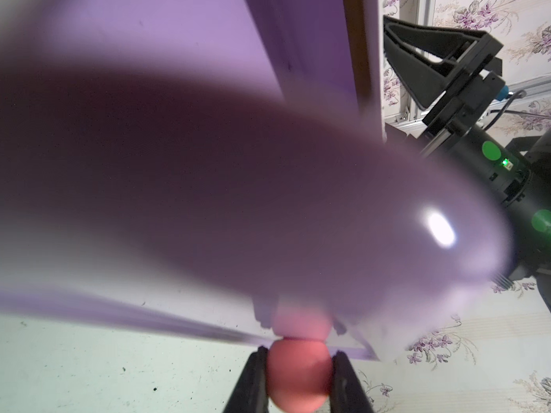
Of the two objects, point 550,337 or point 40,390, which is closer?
point 40,390

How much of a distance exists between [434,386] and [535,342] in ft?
0.699

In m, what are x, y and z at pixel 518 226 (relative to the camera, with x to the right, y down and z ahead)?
(0.166, 0.012, 0.164)

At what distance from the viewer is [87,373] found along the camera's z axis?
0.195 m

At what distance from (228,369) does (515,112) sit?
888 mm

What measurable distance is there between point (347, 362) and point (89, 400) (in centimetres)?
20.1

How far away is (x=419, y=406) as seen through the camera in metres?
0.508

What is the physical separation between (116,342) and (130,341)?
13 mm

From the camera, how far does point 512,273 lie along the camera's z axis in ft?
0.575

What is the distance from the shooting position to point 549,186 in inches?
6.44

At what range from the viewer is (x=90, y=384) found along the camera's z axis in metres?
0.195

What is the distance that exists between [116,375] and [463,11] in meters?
0.804

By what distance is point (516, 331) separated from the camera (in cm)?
48.9

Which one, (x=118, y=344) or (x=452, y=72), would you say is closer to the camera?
(x=452, y=72)

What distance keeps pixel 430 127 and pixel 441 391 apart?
566 mm

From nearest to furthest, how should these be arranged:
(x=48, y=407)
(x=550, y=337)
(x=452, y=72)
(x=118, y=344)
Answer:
(x=452, y=72)
(x=48, y=407)
(x=118, y=344)
(x=550, y=337)

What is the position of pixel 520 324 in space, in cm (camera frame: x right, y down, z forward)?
(50.4, 22.7, 49.1)

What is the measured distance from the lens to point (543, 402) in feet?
1.434

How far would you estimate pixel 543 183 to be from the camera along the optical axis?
0.540 ft

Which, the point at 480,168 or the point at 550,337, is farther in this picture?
the point at 550,337

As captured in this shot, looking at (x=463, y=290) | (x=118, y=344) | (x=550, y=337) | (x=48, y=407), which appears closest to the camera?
(x=463, y=290)

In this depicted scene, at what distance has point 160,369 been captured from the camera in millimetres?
249

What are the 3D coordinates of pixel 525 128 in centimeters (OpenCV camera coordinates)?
(65.9, -19.4, 63.6)
